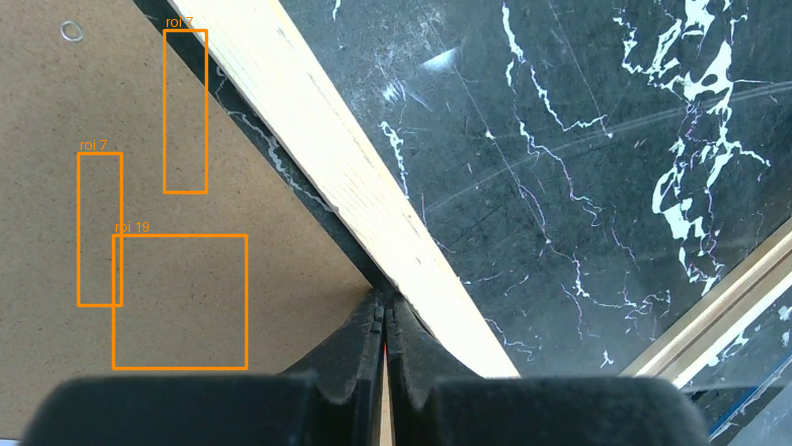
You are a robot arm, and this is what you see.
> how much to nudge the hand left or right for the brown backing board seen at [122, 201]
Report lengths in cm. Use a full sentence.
The lateral offset of the brown backing board seen at [122, 201] from the gripper fingertips is 6.0 cm to the left.
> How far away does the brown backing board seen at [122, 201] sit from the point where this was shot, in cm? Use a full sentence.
The distance between the lens and the brown backing board seen at [122, 201] is 10.2 cm.
